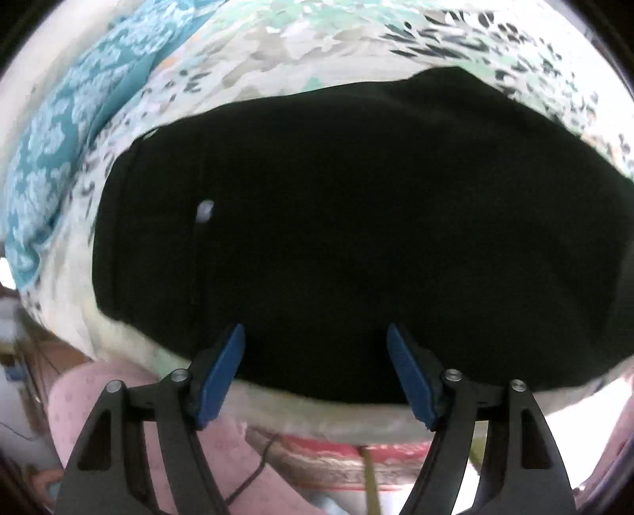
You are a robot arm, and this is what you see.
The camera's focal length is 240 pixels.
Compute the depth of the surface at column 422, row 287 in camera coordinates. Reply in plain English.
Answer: The camera is 119 mm from the surface at column 422, row 287.
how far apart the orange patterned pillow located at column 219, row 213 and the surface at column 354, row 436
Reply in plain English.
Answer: I can't see the orange patterned pillow here.
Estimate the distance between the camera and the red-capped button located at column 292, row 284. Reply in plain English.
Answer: I'd need a view that shows the red-capped button, and this one doesn't.
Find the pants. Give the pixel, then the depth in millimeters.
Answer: column 356, row 237, 127 mm
